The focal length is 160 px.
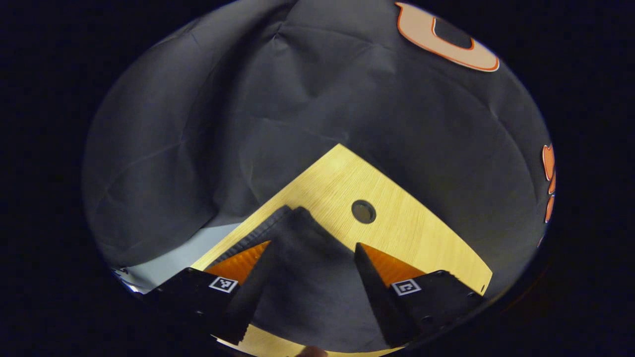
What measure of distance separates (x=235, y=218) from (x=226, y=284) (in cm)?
88.4

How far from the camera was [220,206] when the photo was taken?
0.667 meters

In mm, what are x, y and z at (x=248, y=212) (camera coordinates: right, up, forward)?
(-371, -193, 786)

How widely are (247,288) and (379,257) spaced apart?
0.105m

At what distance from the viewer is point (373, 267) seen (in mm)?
98

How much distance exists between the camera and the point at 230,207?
0.704 m

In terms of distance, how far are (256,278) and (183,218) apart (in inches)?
28.12

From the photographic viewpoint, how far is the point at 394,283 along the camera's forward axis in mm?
69

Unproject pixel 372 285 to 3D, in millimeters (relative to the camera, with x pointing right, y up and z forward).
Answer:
(36, -77, 78)

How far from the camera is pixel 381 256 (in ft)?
0.374

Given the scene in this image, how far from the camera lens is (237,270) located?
0.285 ft

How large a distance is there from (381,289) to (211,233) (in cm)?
104.3

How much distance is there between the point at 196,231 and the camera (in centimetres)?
68.6

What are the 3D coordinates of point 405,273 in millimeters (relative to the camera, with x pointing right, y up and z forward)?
(61, -72, 80)

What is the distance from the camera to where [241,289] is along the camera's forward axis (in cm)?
6.5

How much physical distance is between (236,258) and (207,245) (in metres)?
0.958

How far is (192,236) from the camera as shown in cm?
71.2
